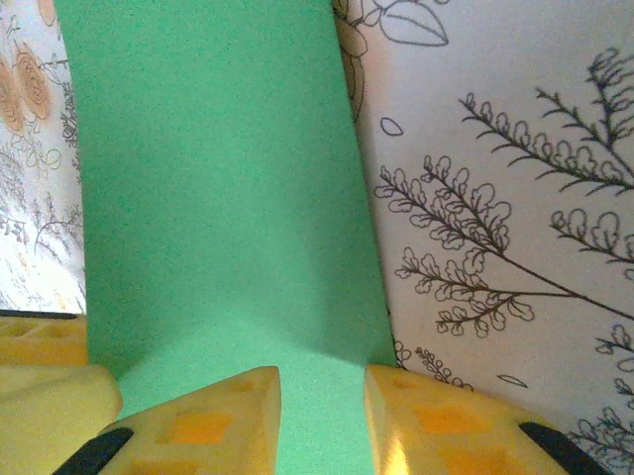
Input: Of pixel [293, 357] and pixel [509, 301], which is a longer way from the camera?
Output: Pixel [293, 357]
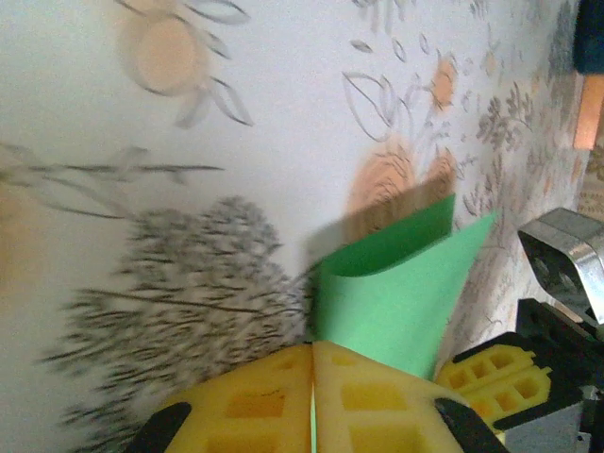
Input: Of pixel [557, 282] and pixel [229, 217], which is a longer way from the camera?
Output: Pixel [557, 282]
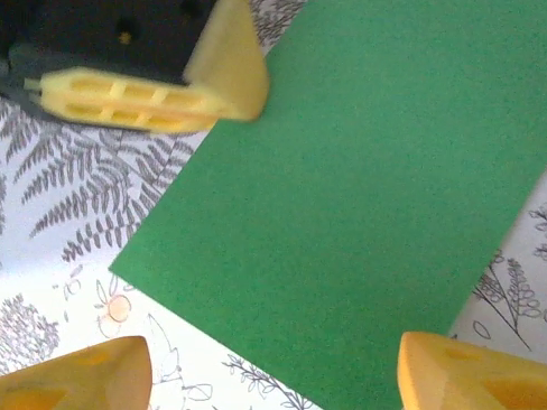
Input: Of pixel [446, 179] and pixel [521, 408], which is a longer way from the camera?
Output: Pixel [446, 179]
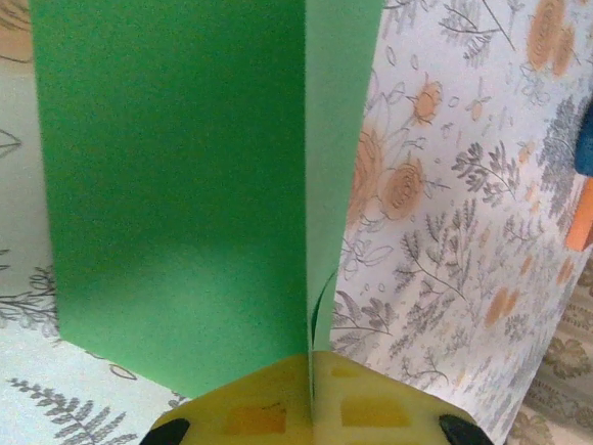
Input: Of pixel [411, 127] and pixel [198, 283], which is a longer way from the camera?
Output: Pixel [411, 127]
